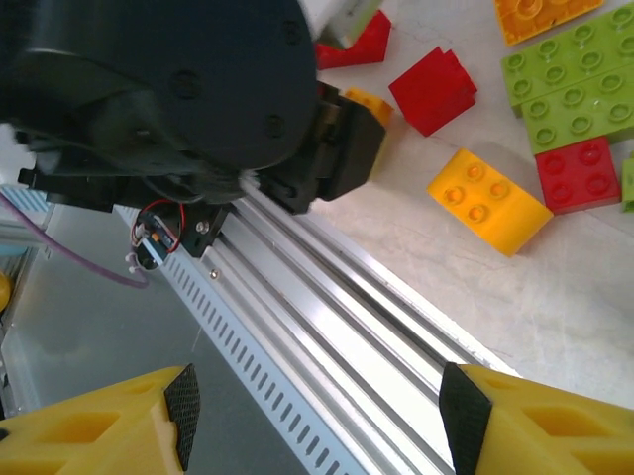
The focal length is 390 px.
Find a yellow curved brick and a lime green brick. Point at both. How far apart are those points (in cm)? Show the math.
Yellow curved brick: at (472, 190), depth ~ 20.7 cm
Lime green brick: at (595, 48), depth ~ 19.7 cm
Difference across the image ~ 9.3 cm
Depth difference = 20.7 - 19.7 = 1.0 cm
Total distance = sqrt(difference across the image**2 + depth difference**2) = sqrt(9.3**2 + 1.0**2) = 9.4 cm
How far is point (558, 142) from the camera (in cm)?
20.2
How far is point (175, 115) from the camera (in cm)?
8.6
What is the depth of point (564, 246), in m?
0.211
